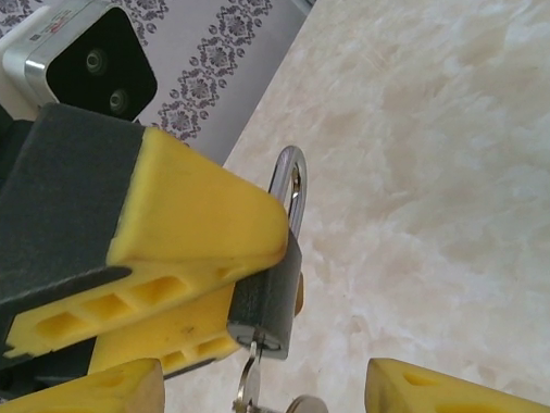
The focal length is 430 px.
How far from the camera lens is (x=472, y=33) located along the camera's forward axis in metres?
0.365

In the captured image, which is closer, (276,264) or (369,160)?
(276,264)

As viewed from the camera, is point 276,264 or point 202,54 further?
point 202,54

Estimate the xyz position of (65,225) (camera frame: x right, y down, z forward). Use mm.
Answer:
(-42, 4, 85)

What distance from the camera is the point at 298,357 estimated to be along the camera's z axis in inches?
13.03

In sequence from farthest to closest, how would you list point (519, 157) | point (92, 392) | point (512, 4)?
point (512, 4)
point (519, 157)
point (92, 392)

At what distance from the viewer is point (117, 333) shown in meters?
0.120

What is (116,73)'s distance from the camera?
0.157 m

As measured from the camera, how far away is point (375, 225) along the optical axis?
33.9 centimetres

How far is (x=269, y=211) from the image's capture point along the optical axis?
0.324 ft

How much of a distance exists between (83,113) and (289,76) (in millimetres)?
535

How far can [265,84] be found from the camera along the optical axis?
2.391 feet

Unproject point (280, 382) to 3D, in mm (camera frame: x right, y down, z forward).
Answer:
(5, 138, 331)

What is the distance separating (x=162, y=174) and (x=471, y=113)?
293 millimetres

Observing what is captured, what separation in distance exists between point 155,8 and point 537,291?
0.607 meters

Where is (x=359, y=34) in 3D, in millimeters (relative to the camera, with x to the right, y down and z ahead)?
(99, -204, 513)

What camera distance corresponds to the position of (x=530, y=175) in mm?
262

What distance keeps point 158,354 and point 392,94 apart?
353 millimetres

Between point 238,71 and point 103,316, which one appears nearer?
point 103,316

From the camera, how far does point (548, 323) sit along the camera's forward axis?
0.215 m

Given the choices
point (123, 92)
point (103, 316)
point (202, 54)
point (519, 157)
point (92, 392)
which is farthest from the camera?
point (202, 54)

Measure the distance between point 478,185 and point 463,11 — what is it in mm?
191

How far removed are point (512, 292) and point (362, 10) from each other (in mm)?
420
